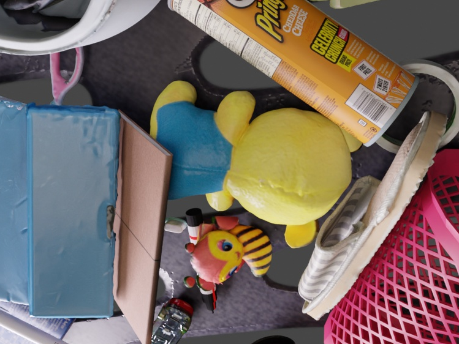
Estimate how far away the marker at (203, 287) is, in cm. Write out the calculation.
Opposite edges: (192, 208), (211, 311)
Physical span across the view ≈ 12.4 cm
Apparent span = √((211 − 192)² + (311 − 208)²) = 105 px
Focal length ≈ 560 px
Depth = focal length × physical span ÷ apparent span = 560 × 12.4 ÷ 105 = 66.1 cm
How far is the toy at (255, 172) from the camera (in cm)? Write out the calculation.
Opposite edges: (150, 114), (345, 191)
Physical span across the view ≈ 20.9 cm
Apparent span = √((345 − 150)² + (191 − 114)²) = 210 px
Depth = focal length × physical span ÷ apparent span = 560 × 20.9 ÷ 210 = 55.7 cm
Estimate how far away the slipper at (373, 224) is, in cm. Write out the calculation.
Opposite edges: (440, 113), (303, 310)
Physical span across the view ≈ 22.7 cm
Apparent span = √((440 − 303)² + (310 − 113)²) = 240 px
Depth = focal length × physical span ÷ apparent span = 560 × 22.7 ÷ 240 = 53.0 cm
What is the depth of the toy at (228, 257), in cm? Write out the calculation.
Opposite edges: (185, 248), (272, 248)
Physical span across the view ≈ 9.7 cm
Apparent span = 272 − 185 = 87 px
Depth = focal length × physical span ÷ apparent span = 560 × 9.7 ÷ 87 = 62.4 cm
